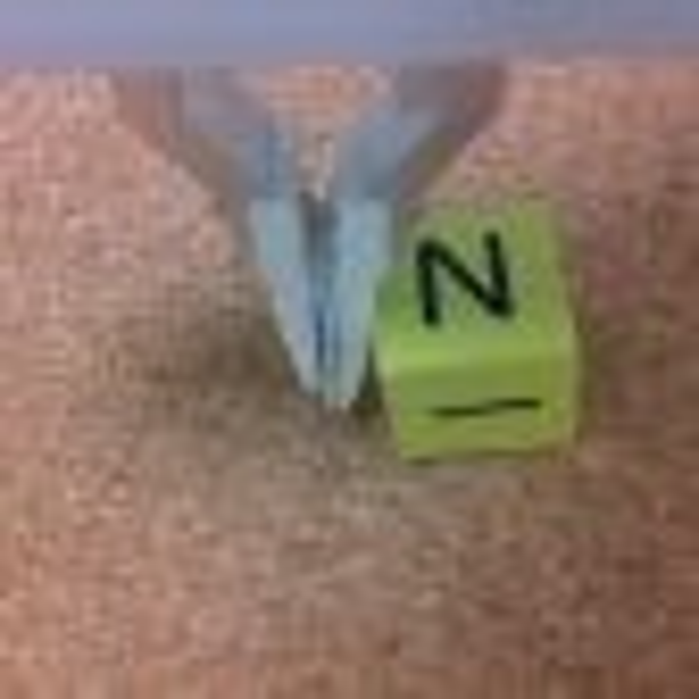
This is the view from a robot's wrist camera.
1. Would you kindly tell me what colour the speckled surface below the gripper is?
Brown
2. What is the depth value of the spot at (594, 411)?
Around 7.0 inches.
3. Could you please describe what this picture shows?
A grey gripper with its jaws closed is beside a yellow-green cube marked with a black N and a black line, on a speckled brown surface that looks like cork.
4. How far away does the spot at (669, 128) sit from the point where this was shot?
Its depth is about 8.3 inches.
5. Distance from the yellow block at (470, 345) to the spot at (594, 411)?
Somewhere around 2.0 inches.
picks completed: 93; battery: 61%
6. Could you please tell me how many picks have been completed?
93 picks
7. i need the depth for the yellow block at (470, 345)
It's 8.7 inches away.
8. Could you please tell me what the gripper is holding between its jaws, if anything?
Nothing, the jaws are empty
